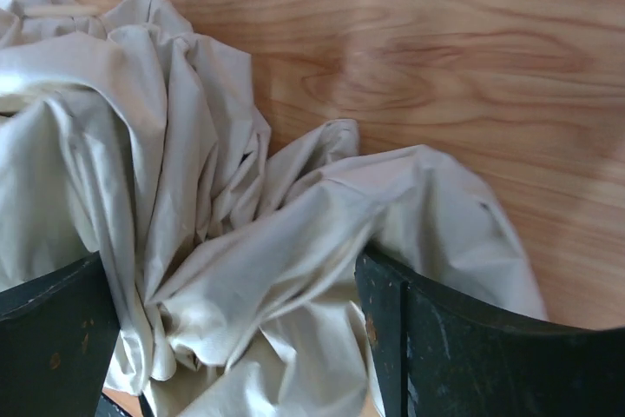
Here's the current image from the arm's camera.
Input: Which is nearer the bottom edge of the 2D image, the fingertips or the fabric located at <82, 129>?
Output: The fingertips are nearer the bottom of the 2D image than the fabric located at <82, 129>.
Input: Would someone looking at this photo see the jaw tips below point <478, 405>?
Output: No.
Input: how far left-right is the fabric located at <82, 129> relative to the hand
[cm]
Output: Probably 4.3 cm to the left.
